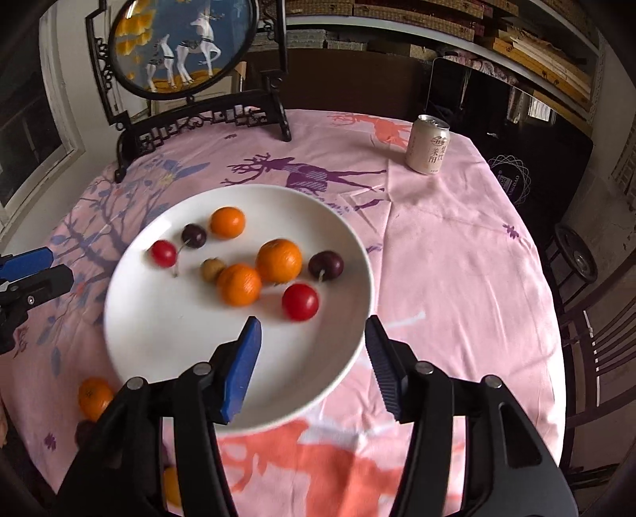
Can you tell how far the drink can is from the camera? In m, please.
0.314 meters

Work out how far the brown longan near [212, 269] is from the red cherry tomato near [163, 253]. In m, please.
0.064 meters

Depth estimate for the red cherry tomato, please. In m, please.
0.215 meters

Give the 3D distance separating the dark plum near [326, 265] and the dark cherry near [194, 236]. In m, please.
0.141 meters

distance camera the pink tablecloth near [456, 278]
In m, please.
0.228 meters

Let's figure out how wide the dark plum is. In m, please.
0.031 meters

